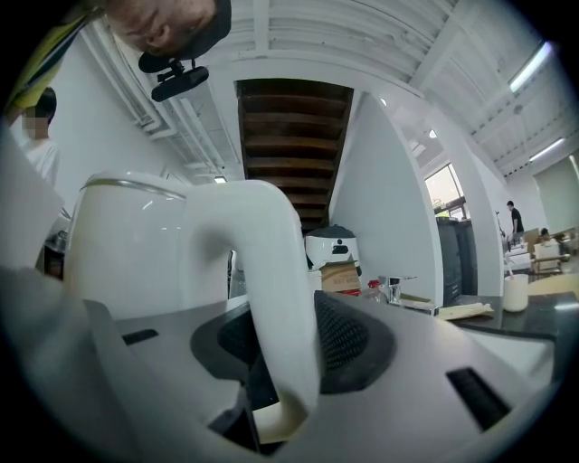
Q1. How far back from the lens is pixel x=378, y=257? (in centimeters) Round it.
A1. roughly 113 cm

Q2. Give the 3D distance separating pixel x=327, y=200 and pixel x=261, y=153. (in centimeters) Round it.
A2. roughly 120 cm

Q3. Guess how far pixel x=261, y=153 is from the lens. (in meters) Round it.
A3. roughly 1.68 m

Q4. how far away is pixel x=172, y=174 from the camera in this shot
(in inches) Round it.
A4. roughly 73 in

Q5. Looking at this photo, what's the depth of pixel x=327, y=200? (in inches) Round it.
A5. roughly 83 in

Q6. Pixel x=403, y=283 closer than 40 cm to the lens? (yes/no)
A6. no

